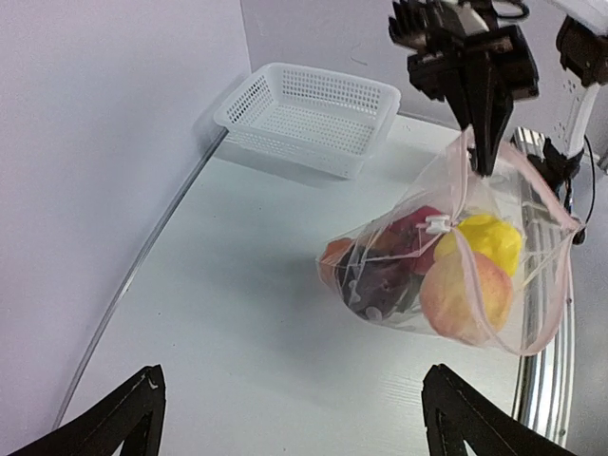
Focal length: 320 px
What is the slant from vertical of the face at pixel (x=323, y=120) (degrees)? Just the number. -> 88
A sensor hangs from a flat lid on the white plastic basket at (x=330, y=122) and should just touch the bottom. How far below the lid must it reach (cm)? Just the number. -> 10.0
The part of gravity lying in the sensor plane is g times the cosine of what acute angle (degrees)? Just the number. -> 56
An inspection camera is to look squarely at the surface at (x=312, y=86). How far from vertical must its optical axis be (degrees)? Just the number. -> 83
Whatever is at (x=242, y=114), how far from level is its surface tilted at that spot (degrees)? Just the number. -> 79
